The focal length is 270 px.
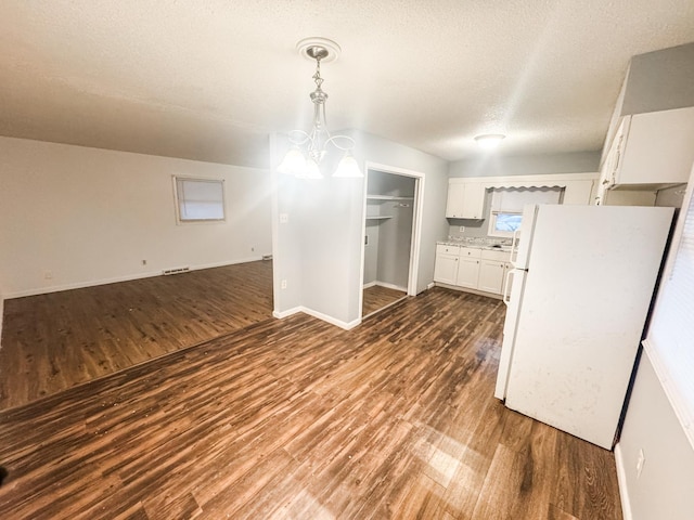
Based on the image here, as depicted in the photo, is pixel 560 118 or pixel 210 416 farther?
pixel 560 118

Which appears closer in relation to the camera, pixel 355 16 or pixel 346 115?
pixel 355 16

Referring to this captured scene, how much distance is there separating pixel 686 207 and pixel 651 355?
81 centimetres

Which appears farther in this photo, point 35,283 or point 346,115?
point 35,283

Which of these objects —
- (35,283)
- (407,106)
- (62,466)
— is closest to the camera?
(62,466)

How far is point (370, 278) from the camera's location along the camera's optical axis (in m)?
5.52

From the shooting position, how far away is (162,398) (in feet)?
7.54

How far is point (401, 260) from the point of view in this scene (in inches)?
205

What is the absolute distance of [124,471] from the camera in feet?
5.44

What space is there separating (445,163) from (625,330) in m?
4.10

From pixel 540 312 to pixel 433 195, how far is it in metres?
3.24

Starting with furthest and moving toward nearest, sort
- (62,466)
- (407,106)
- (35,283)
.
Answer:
(35,283), (407,106), (62,466)

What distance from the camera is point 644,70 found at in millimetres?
1565

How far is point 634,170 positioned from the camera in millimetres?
1583

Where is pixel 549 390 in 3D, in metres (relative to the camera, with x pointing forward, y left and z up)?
(2.09, -1.54, -0.99)

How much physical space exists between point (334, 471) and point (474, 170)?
5.19 m

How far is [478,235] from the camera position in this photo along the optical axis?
542cm

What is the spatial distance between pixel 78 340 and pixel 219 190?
14.5 feet

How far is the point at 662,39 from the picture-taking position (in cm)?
140

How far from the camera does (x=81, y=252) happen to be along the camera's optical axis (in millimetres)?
4926

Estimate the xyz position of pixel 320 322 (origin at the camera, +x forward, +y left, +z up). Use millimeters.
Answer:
(3805, 368, -863)

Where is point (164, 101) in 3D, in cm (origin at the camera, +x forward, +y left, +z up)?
(249, 165, 144)

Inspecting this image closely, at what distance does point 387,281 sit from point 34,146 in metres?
6.23
